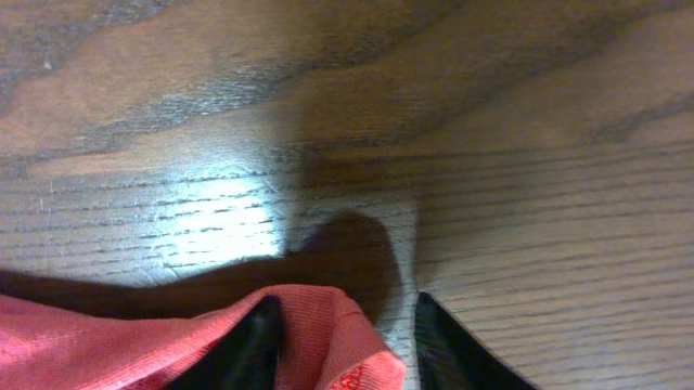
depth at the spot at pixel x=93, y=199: 9.3 cm
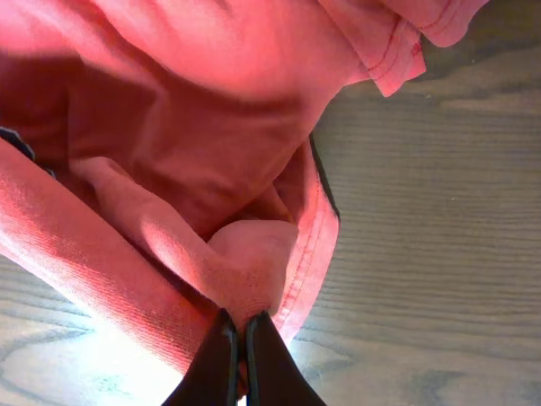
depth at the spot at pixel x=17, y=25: 19.0 cm
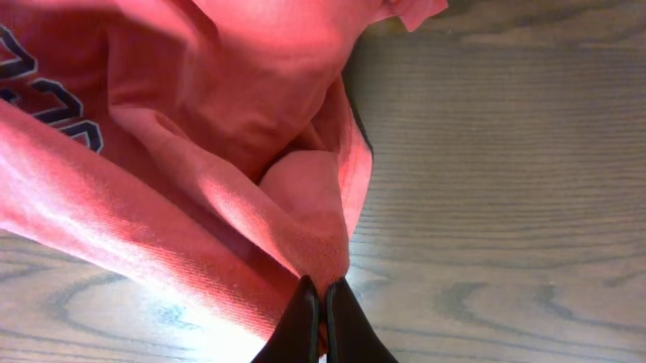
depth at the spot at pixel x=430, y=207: 24.4 cm
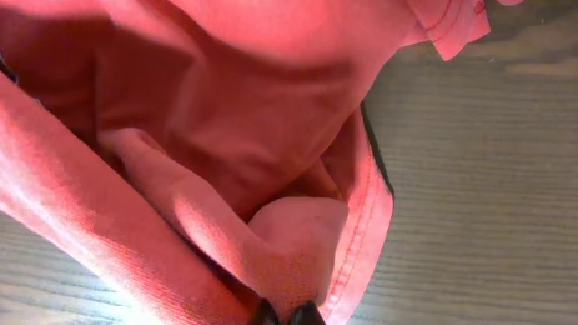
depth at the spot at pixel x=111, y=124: 22.0 cm
